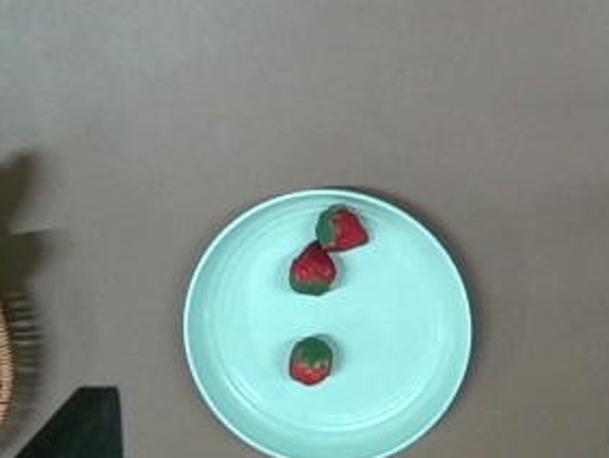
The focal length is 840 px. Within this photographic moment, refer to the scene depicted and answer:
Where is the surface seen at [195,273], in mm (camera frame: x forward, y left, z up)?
(622, 76, -30)

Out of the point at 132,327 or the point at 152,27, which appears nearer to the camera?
the point at 152,27

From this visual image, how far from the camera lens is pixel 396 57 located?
1.855 ft

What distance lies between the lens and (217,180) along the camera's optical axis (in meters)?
0.60

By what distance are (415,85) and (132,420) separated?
32.2 centimetres

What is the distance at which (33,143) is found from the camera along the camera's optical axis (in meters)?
0.62

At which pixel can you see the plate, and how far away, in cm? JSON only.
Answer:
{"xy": [404, 342], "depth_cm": 60.4}

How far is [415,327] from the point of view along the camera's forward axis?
0.60 m

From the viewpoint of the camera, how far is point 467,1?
54.9 cm

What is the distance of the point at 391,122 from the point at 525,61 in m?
0.10

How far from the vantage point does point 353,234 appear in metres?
0.58

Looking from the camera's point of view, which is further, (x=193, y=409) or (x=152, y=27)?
(x=193, y=409)

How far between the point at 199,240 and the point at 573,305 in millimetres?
270

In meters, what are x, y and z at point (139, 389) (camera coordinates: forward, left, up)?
(0.650, 0.117, -0.115)

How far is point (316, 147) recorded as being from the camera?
58.8 cm

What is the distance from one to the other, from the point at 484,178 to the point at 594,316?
0.13 meters

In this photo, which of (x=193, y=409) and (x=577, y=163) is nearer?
(x=577, y=163)

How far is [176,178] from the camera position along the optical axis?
60.8 centimetres
